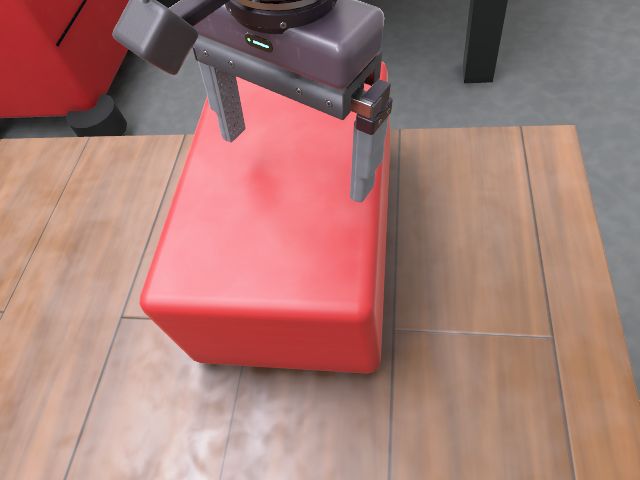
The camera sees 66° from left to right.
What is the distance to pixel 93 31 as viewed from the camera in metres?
1.77

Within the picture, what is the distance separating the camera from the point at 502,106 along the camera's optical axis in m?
1.69

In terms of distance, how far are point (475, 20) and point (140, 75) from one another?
135.1 centimetres

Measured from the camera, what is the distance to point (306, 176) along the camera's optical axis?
411mm

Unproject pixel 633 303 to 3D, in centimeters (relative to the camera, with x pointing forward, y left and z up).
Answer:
(125.7, -79.7, -16.2)

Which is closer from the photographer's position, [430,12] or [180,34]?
[180,34]

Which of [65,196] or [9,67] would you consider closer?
[65,196]

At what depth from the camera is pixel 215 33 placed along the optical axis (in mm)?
293

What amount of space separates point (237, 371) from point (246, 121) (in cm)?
23.3

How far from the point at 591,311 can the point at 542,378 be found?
0.08 meters

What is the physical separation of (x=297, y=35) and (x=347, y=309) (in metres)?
0.18

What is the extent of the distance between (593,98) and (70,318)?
1727 mm

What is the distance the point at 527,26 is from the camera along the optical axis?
1903 millimetres

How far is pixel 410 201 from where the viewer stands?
542 millimetres

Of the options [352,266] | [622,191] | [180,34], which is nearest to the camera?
[180,34]

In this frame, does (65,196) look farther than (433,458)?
Yes

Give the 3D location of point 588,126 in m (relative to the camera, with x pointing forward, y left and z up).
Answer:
(1.592, -0.865, 0.366)

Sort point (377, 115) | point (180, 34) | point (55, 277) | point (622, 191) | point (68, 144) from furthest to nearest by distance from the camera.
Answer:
1. point (622, 191)
2. point (68, 144)
3. point (55, 277)
4. point (377, 115)
5. point (180, 34)

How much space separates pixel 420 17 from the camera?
2029mm

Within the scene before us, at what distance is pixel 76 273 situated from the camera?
553 millimetres

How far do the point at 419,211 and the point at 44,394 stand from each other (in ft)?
1.37

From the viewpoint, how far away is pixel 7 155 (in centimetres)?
68.1

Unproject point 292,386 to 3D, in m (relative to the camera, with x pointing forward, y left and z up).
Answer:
(0.448, 0.025, -0.133)
